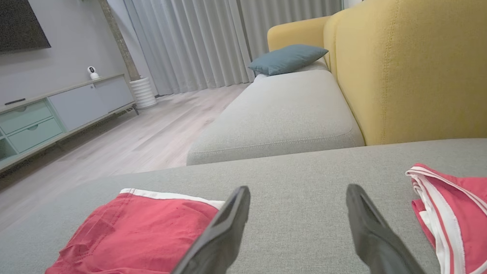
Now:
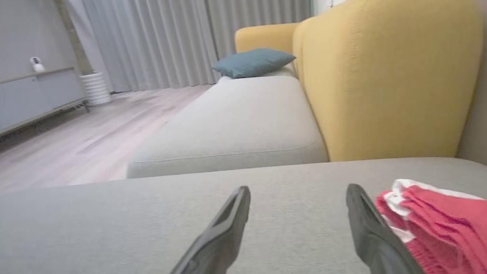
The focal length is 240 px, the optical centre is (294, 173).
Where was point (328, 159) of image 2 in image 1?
[365, 144]
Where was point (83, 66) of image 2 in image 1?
[132, 72]
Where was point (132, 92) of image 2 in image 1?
[174, 94]
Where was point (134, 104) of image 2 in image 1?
[177, 105]
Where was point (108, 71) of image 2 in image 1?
[152, 76]
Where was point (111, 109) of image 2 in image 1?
[157, 110]
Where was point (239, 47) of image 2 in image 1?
[271, 46]
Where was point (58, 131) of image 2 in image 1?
[114, 132]
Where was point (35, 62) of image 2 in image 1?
[91, 71]
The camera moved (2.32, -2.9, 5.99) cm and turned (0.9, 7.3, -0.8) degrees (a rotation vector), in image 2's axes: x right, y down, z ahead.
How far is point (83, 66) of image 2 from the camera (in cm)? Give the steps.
Same point in image 1: (132, 72)
Lens distortion: too large to triangulate
Depth ≈ 272.0 cm
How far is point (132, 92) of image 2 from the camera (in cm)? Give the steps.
Same point in image 1: (174, 94)
Lens distortion: small
Without the rotation = (174, 94) rotated by (-0.9, -7.3, 0.8) degrees = (135, 90)
Disparity in x = 135 - 132 = 3 px, too small to triangulate
Depth ≈ 349.8 cm
